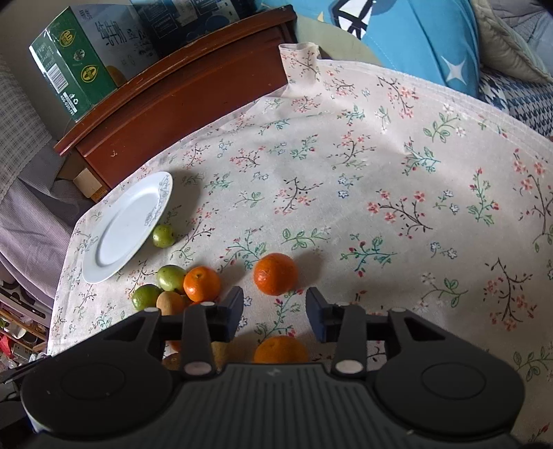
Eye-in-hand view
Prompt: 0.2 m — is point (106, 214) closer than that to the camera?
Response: no

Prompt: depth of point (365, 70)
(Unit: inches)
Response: That's 8.8 in.

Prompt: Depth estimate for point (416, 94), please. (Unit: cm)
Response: That's 18.0 cm.

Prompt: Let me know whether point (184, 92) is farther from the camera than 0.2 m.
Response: yes

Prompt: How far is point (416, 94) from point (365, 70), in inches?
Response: 2.9 in

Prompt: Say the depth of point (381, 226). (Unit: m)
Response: 0.206 m.

